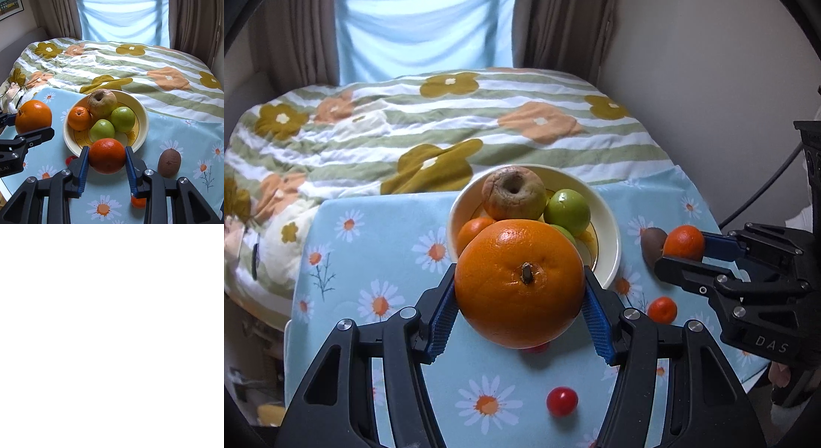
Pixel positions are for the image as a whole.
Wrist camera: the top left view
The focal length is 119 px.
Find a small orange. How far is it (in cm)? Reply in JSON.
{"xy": [107, 155], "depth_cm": 9.8}
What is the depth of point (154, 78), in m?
0.65
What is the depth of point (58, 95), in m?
0.40
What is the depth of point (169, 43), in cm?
100.2
